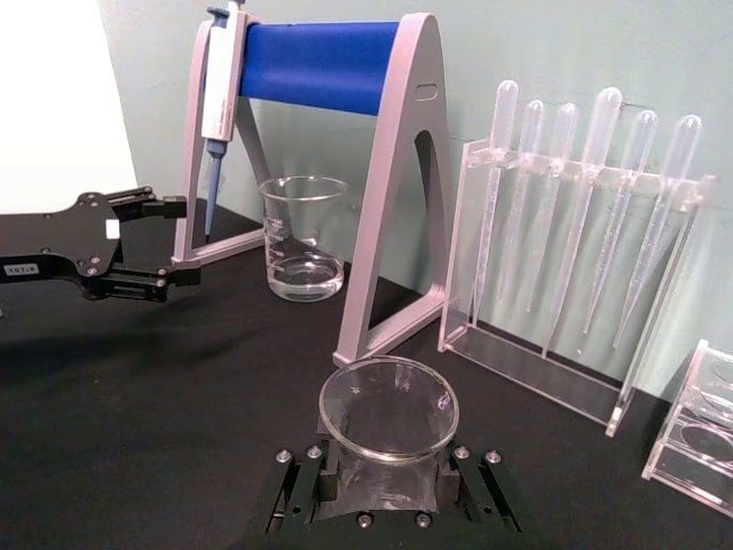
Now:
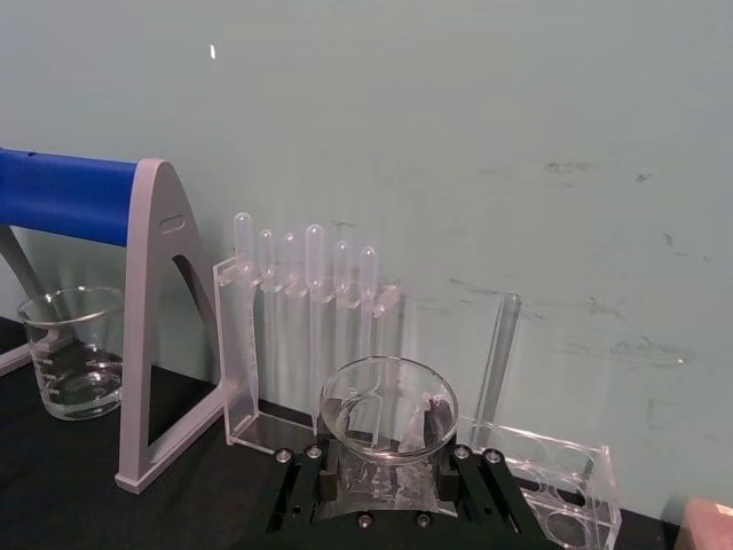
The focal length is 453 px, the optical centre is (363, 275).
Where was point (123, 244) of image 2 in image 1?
[374, 113]
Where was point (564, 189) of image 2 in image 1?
out of view
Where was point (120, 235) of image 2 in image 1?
[372, 103]
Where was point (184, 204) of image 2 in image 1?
[441, 72]
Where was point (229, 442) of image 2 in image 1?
[440, 348]
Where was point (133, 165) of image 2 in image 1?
[394, 23]
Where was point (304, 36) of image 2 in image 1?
out of view
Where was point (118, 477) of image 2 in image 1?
[336, 354]
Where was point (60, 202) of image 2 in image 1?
[312, 71]
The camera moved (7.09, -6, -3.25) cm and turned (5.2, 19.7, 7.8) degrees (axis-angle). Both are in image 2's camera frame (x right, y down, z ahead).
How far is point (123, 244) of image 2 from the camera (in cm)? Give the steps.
Match in image 1: (374, 113)
Lens distortion: small
Corrected for the turn = (374, 113) rotated by (-5.2, -19.7, -7.8) degrees = (195, 161)
Disparity in y = 161 - 244 = -83 px
Pixels from centre = 161 - 275 = -114 px
Depth = (focal length × move down - pixels from centre × move ahead) / disparity = (453 × (-6) - (-114) × (-3.25)) / (-83) = (-2718 - 370.5) / (-83) = -3088.5 / (-83) = 37.2 cm
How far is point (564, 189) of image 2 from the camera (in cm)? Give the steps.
Match in image 1: out of view, so can't triangulate
Depth by eye ≈ 32.3 cm
